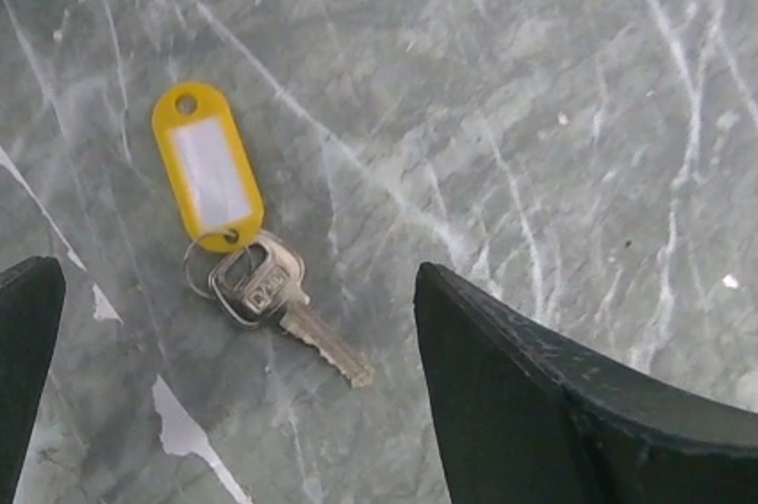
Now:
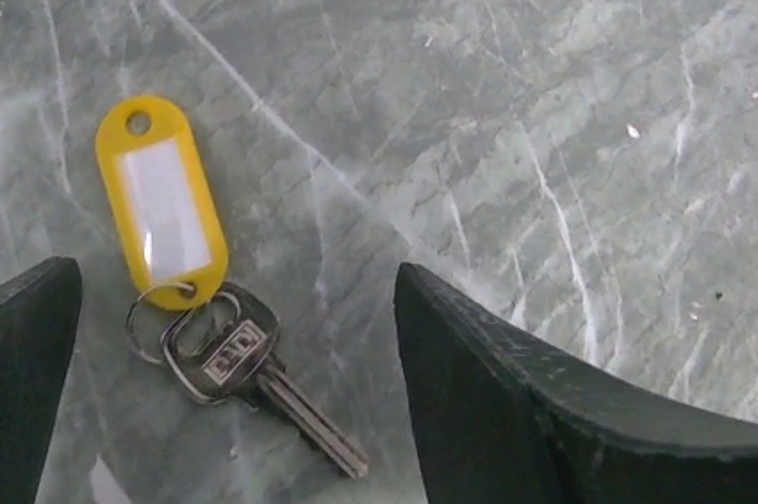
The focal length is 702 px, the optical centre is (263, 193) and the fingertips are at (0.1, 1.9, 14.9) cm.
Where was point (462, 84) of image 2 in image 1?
[436, 80]
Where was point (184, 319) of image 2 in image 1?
[228, 260]
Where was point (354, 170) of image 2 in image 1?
[355, 144]
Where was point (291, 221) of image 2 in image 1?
[308, 185]
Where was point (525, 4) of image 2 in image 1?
[480, 20]
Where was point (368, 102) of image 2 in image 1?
[365, 92]
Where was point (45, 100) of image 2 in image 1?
[108, 85]
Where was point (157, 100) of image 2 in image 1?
[202, 86]
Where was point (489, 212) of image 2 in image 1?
[459, 179]
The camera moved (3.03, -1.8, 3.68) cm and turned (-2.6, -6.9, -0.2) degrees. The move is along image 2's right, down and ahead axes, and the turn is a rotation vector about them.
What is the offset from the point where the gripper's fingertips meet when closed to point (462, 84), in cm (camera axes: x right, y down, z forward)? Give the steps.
Same point in image 1: (436, 80)
Lens distortion: small
Without the rotation = (436, 80) rotated by (2.6, 6.9, 0.2) degrees = (531, 43)
Shift in x = 531 - 462 = 69 px
Pixels from centre = 531 - 263 = 268 px
Depth = (focal length × move right - pixels from centre × move ahead) / shift = (702 × 3.03 - 268 × 3.68) / 69 = (2127.06 - 986.24) / 69 = 1140.82 / 69 = 16.5 cm
Right of the camera = (x - centre x) × depth / focal length = (462 - 263) × 16.5 / 702 = 4.7 cm
Down from the camera = (y - centre y) × depth / focal length = (84 - 193) × 16.5 / 702 = -2.6 cm
Offset = (right, down, depth) - fingertips = (4.7, -2.6, 16.5) - (0.1, 1.9, 14.9) = (4.6, -4.5, 1.6) cm
Between the fingers? no
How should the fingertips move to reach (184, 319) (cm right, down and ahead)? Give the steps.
Same point in image 1: (228, 260)
Lens distortion: small
Without the rotation = (228, 260) rotated by (2.6, 6.9, 0.2) degrees = (312, 228)
Shift in x = 312 - 184 = 128 px
Pixels from centre = 312 - 263 = 49 px
Depth = (focal length × move right - pixels from centre × move ahead) / shift = (702 × 3.03 - 49 × 3.68) / 128 = (2127.06 - 180.32) / 128 = 1946.74 / 128 = 15.2 cm
Right of the camera = (x - centre x) × depth / focal length = (184 - 263) × 15.2 / 702 = -1.7 cm
Down from the camera = (y - centre y) × depth / focal length = (319 - 193) × 15.2 / 702 = 2.7 cm
Offset = (right, down, depth) - fingertips = (-1.7, 2.7, 15.2) - (0.1, 1.9, 14.9) = (-1.8, 0.8, 0.3) cm
Between the fingers? yes
